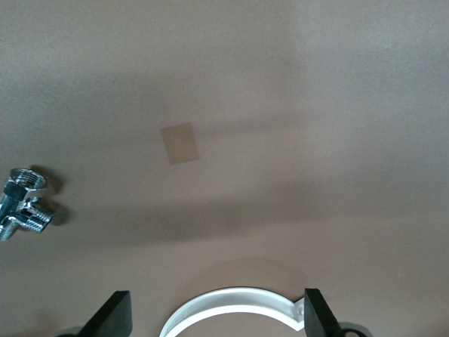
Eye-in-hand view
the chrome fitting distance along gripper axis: 58 mm.
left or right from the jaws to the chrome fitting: Left.
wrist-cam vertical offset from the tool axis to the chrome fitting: Up by 42 mm.
